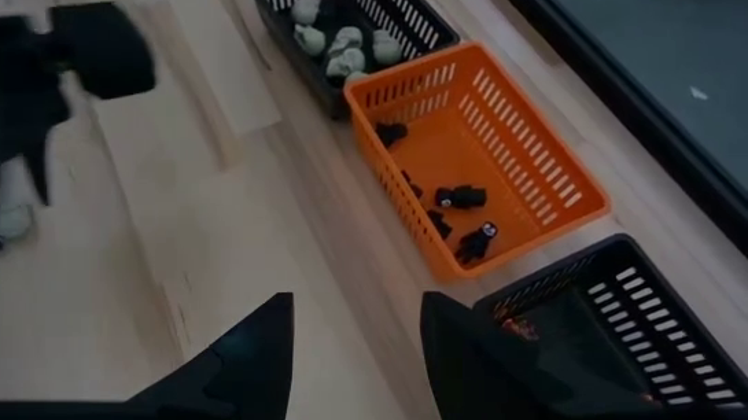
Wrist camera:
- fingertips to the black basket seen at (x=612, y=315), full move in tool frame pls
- right 0.183m / down 0.092m / forward 0.153m
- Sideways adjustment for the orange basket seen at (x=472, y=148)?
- right 0.115m
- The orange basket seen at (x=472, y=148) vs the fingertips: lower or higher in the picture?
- higher
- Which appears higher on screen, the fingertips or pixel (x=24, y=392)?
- the fingertips
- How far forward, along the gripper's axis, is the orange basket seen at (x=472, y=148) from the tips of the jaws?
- 0.257m
